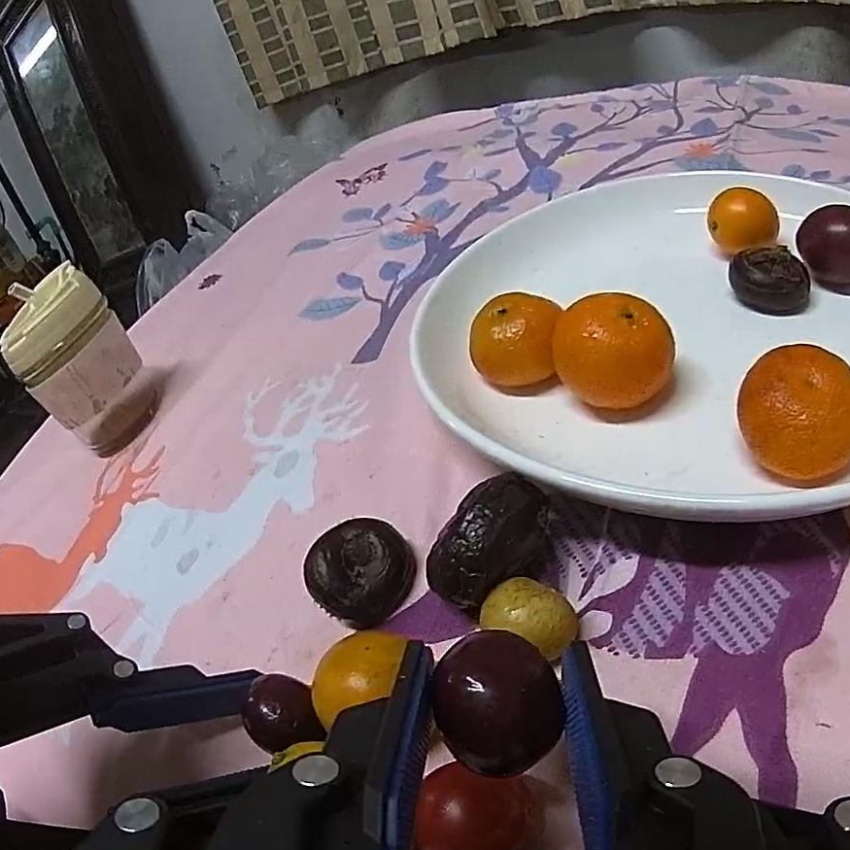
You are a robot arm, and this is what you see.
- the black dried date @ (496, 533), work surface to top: 34 mm
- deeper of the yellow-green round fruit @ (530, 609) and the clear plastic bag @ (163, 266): the clear plastic bag
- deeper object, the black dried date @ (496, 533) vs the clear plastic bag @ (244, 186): the clear plastic bag
